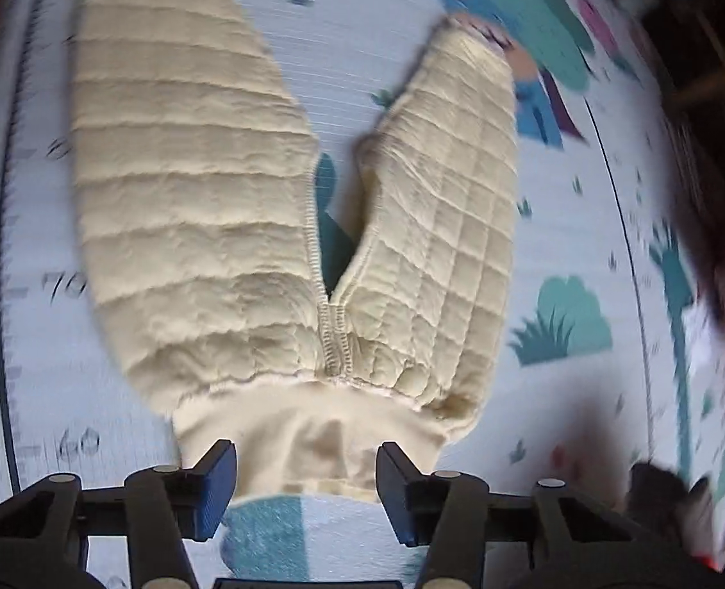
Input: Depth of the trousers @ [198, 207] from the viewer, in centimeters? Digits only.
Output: 30.9
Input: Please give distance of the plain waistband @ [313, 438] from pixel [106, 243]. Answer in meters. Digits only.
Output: 0.193
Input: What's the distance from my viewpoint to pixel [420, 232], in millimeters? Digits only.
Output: 397
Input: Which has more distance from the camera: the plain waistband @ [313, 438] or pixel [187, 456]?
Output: plain waistband @ [313, 438]
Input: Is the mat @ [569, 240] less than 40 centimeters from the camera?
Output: nope
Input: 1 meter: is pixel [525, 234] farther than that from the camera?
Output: nope
